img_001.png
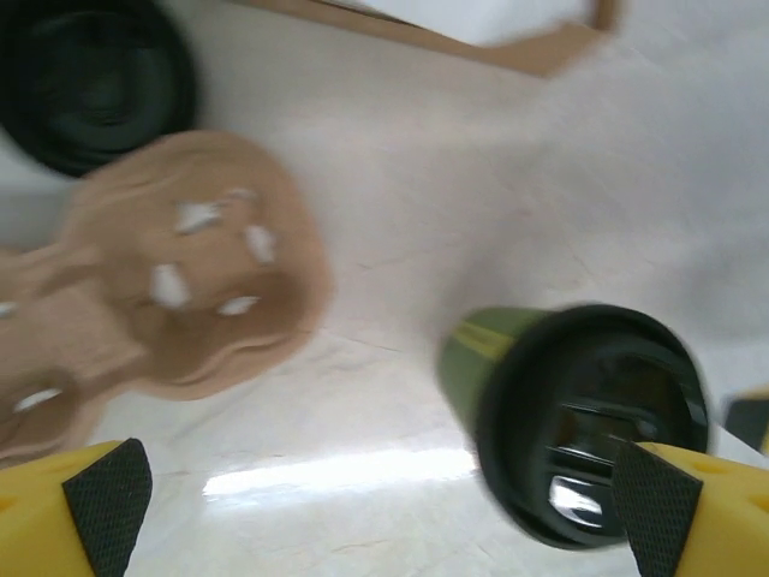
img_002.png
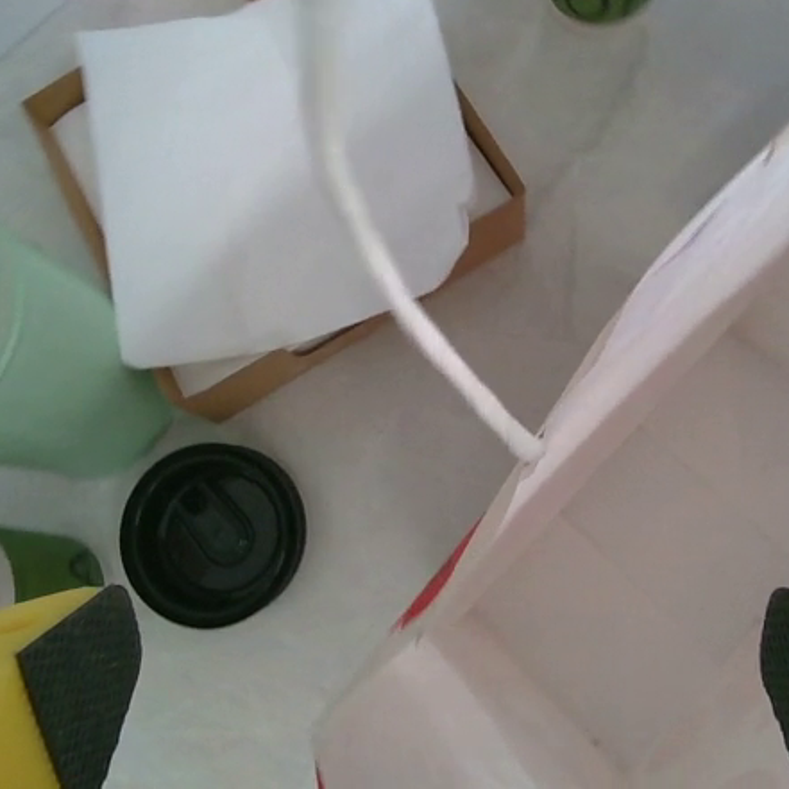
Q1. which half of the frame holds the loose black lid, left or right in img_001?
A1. left

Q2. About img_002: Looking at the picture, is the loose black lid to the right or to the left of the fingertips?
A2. left

